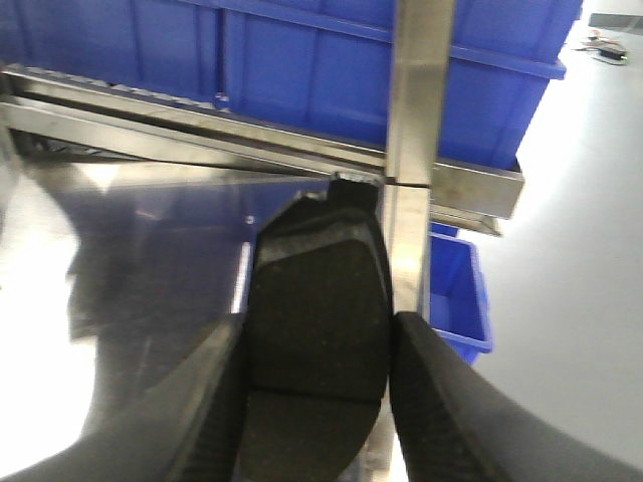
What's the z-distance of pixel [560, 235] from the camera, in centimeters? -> approximately 194.1 cm
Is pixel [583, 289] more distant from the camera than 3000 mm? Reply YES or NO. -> NO
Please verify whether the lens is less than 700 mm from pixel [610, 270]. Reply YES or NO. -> NO
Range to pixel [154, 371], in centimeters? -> approximately 40.5 cm
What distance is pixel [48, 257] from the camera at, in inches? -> approximately 20.7 in
